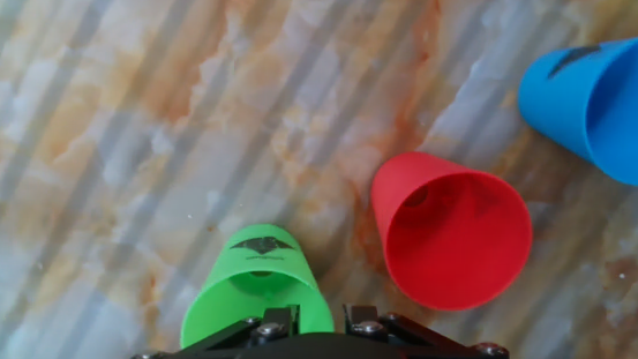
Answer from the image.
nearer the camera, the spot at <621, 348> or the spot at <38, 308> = spot at <38, 308>
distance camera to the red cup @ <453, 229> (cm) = 32.4
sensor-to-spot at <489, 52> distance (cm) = 32.8
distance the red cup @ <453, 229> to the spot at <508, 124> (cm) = 8.0
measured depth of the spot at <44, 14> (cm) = 29.9
